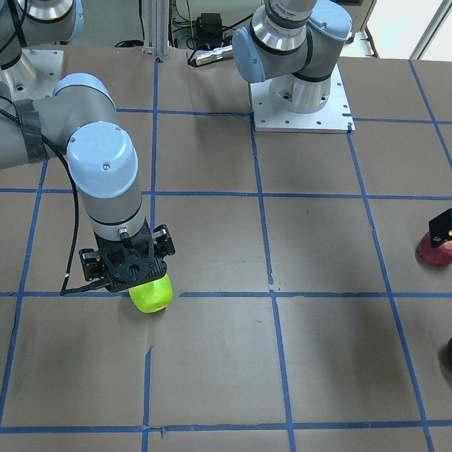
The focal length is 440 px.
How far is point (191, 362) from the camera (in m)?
0.795
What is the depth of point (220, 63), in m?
1.174
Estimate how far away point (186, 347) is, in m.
0.804
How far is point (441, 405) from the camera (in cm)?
77.4
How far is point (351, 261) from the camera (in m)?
0.908
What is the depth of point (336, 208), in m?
0.976
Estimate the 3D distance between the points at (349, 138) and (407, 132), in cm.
14.9
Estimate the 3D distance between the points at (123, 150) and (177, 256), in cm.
44.2
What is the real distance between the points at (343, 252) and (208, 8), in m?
1.913
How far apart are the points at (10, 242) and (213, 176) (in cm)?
46.0
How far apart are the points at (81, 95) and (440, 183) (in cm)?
87.3
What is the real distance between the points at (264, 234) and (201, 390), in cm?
34.7
